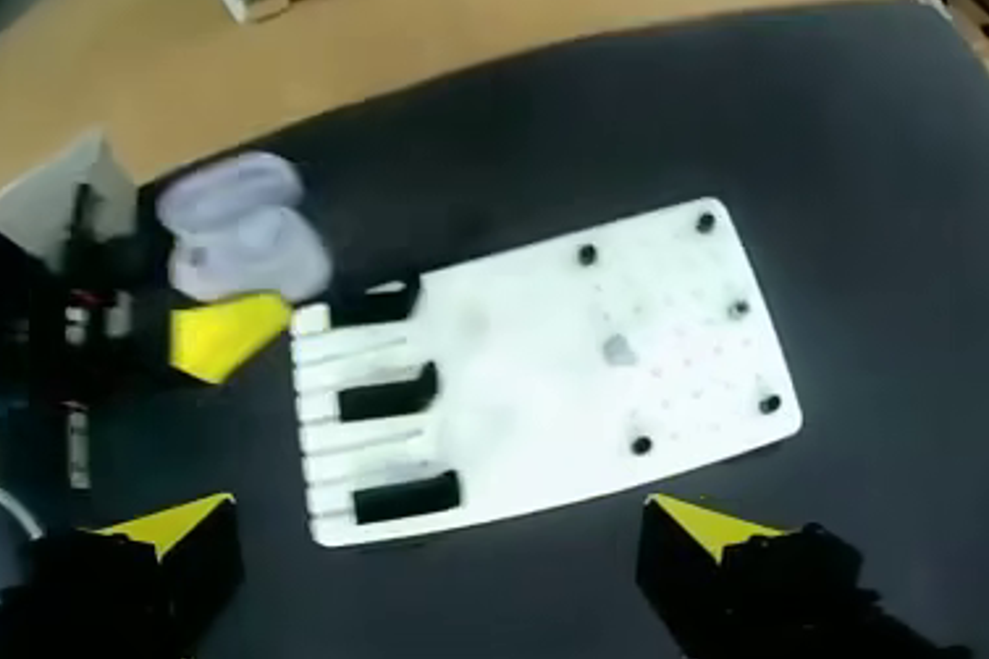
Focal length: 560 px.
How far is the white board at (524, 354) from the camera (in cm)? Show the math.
Actual size: about 15.5 cm
Opposite edges: (497, 256), (565, 502)
Apparent size = sqrt((565 - 497)^2 + (502 - 256)^2) = 255 px
Distance = focal length * actual size / apparent size = 560 * 15.5 / 255 = 34.0 cm
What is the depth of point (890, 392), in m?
0.268
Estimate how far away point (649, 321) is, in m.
0.316
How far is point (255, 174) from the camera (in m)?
0.168
